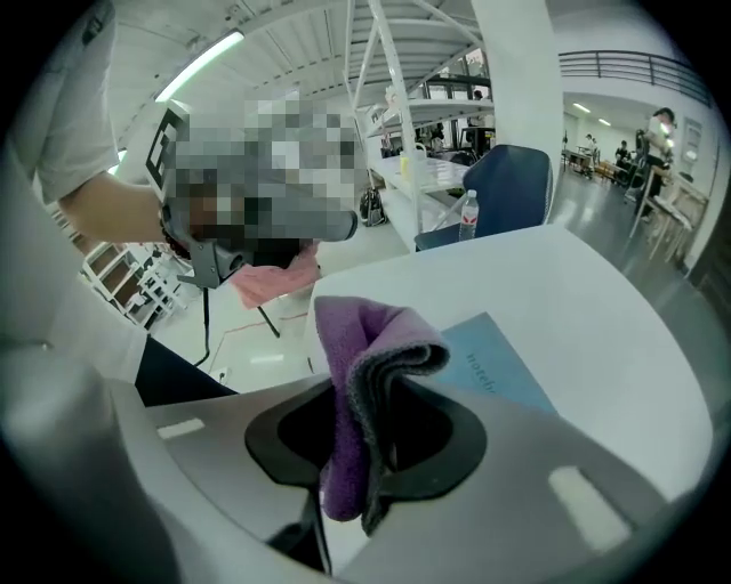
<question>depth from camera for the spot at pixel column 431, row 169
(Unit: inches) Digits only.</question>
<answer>41.7</answer>
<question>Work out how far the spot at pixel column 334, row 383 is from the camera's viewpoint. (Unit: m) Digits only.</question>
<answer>0.089</answer>
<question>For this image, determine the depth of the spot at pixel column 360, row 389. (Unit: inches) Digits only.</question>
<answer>3.4</answer>
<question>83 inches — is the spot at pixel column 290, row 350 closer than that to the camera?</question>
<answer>Yes</answer>
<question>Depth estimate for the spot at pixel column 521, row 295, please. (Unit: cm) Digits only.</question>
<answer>20.1</answer>
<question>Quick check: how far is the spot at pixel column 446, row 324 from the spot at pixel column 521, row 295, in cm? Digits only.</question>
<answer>13.0</answer>
